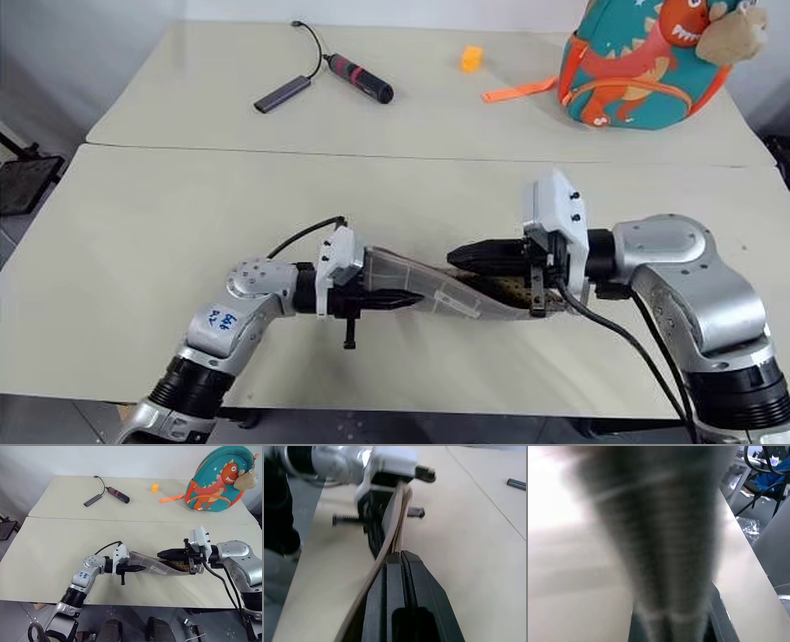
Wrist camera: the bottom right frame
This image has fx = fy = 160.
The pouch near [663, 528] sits 7.3 centimeters from the camera.
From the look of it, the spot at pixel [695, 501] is 8.1 centimeters from the camera.
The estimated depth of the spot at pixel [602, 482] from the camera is 6.9 centimeters.
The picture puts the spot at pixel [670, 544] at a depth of 7.5 centimeters.
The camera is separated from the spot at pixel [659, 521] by 7.2 centimeters.
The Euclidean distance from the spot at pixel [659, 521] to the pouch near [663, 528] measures 0.4 centimeters.
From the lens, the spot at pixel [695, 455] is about 6.8 centimeters away.
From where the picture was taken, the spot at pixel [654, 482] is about 6.6 centimeters away.
